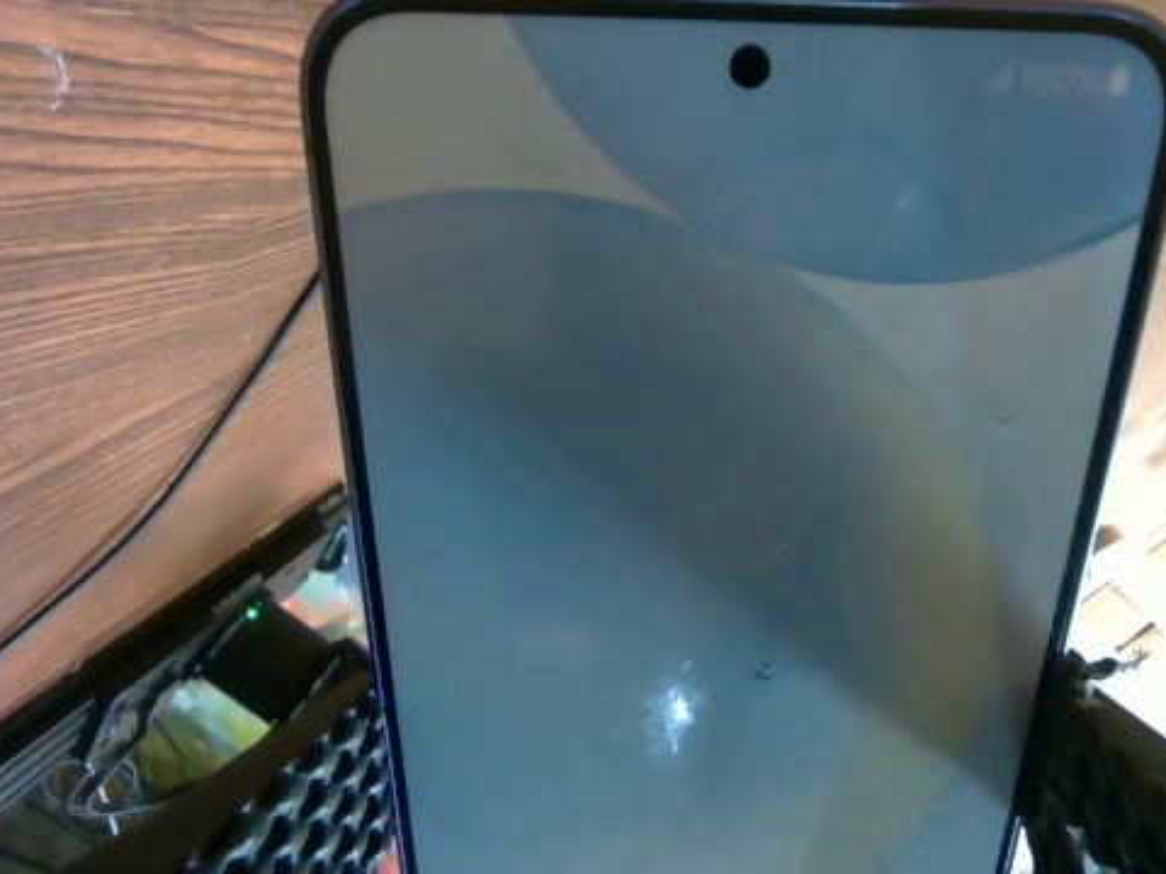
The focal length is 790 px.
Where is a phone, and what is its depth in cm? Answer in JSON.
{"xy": [727, 462], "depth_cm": 8.1}
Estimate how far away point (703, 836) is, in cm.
9.7
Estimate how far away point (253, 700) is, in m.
0.48
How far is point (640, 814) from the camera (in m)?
0.10
